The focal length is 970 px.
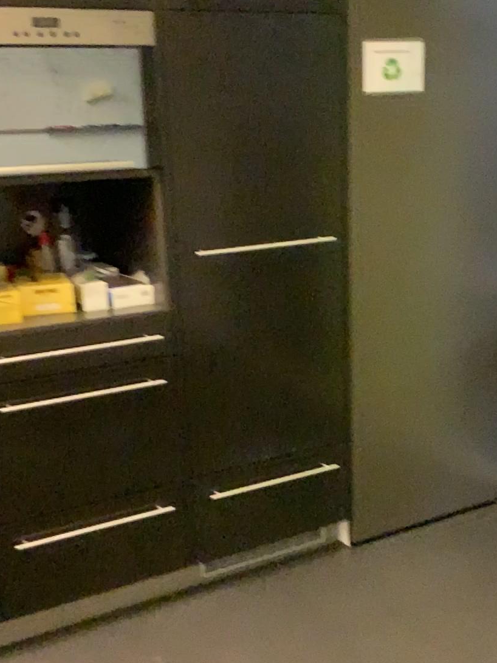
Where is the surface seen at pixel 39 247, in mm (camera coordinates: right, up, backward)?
(-601, 241, -2848)

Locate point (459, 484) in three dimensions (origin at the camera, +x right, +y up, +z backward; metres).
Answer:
(0.75, -0.54, -3.37)

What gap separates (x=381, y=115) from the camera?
9.50 feet

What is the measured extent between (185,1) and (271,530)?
5.13 ft

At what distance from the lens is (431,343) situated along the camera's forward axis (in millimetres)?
3175

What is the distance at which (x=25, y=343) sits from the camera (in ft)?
8.23

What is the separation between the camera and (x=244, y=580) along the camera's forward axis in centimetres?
297

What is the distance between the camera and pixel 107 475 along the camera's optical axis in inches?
106

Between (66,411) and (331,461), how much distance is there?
0.91 m

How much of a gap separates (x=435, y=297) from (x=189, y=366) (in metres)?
0.90

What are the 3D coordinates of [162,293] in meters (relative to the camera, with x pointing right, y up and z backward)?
(-0.23, 0.10, -2.68)

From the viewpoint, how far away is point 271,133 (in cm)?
273

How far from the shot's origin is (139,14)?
2478 millimetres

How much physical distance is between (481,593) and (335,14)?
1.74 metres

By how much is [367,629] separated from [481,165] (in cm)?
152

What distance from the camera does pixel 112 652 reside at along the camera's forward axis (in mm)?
2627

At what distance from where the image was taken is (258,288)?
2812 millimetres
